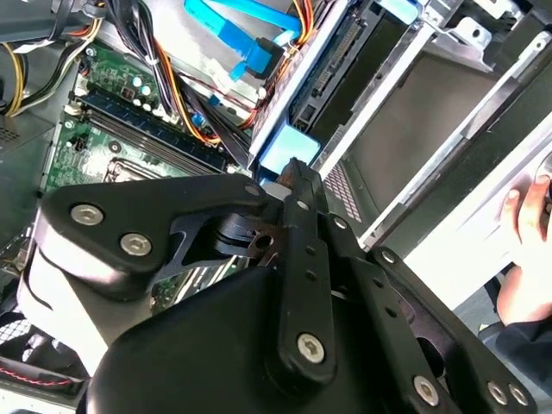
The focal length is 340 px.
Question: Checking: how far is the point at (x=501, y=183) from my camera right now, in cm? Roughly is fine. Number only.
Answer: 37

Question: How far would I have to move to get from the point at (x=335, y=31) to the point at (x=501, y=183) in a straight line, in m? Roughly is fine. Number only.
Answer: 0.30

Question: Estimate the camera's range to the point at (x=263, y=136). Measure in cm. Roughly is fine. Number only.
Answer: 19

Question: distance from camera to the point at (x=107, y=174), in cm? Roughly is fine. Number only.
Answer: 34

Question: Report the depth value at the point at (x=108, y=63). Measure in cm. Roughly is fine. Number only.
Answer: 29

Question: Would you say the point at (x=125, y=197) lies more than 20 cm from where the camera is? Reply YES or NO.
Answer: NO

